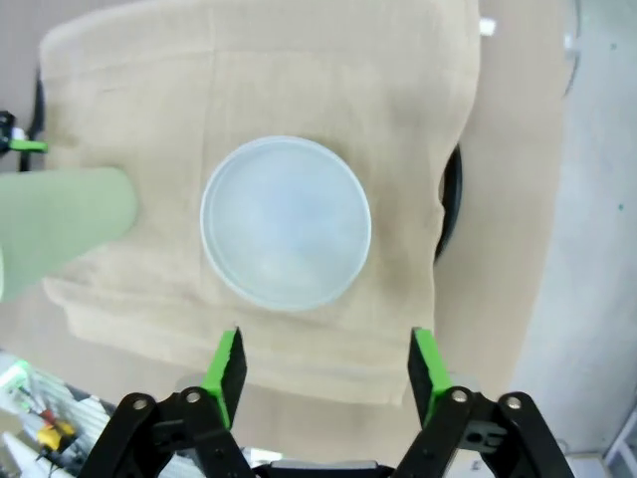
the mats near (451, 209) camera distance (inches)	9.2
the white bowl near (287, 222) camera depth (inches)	10.3
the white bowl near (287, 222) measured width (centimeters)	12.3
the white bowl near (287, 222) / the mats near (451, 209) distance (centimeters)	11.6
